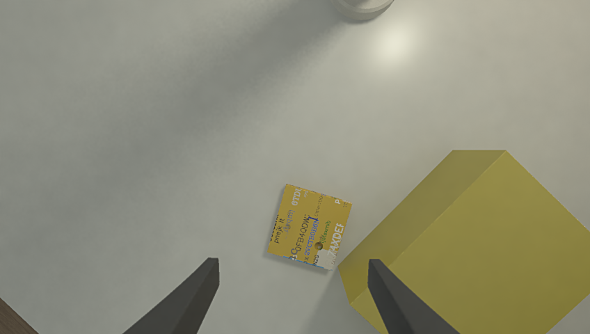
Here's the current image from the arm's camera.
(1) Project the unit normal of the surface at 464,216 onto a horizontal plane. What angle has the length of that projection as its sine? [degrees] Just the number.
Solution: 0
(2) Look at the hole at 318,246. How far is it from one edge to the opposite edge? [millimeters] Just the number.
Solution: 11
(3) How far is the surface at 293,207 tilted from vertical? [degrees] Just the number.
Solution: 90
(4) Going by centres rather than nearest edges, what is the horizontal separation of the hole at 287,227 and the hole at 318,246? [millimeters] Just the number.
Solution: 47
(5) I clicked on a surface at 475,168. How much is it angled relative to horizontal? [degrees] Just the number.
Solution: 90
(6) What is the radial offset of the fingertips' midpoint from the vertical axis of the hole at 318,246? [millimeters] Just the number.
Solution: 59
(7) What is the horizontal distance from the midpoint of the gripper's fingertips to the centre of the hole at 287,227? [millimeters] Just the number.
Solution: 31
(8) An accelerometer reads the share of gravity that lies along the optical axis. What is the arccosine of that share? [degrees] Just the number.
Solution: 4
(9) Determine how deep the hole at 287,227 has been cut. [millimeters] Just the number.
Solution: 3
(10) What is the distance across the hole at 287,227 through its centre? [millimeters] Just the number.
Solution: 7
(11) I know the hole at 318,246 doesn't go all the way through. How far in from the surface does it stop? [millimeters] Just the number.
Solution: 7
